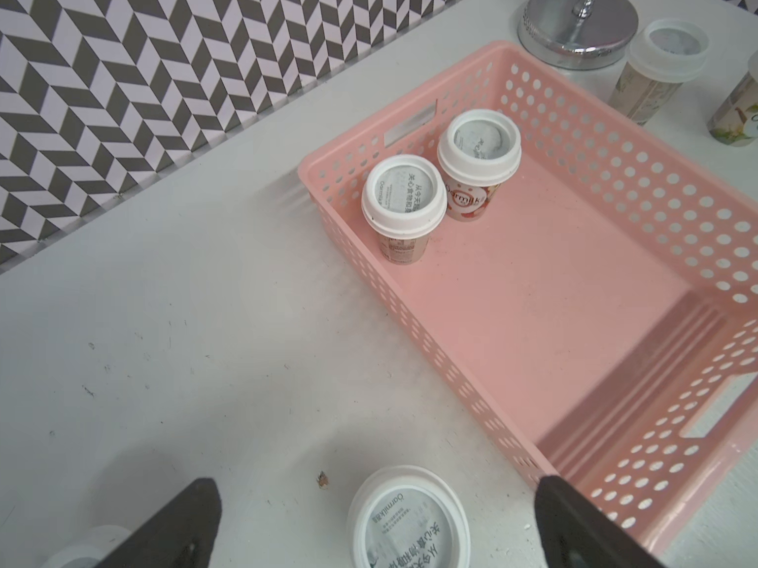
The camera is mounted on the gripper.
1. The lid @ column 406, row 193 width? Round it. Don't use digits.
Seven centimetres.
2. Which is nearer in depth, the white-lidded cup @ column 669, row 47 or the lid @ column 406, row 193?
The lid.
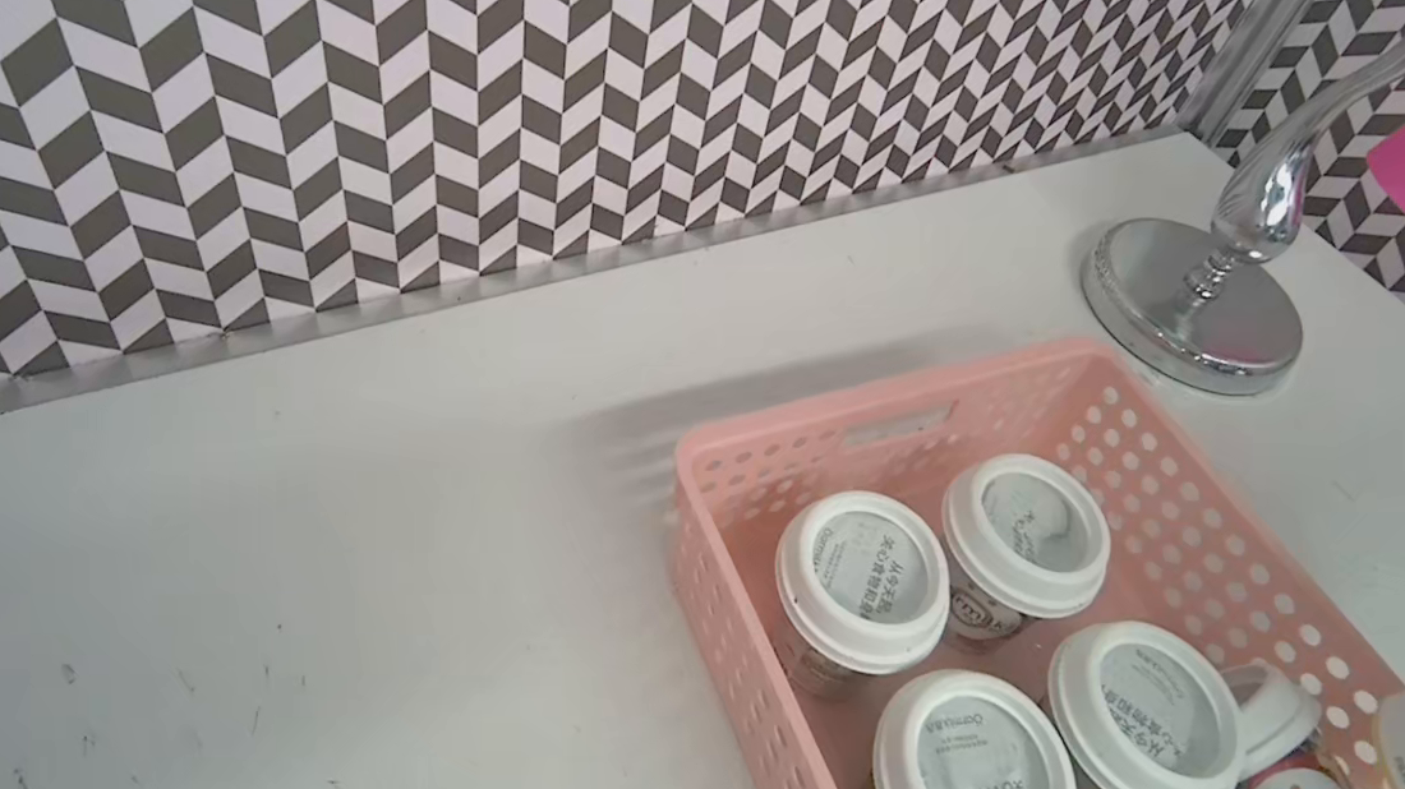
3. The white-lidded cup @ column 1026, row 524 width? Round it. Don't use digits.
Seven centimetres.
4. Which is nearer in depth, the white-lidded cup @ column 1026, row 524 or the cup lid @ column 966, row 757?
The cup lid.
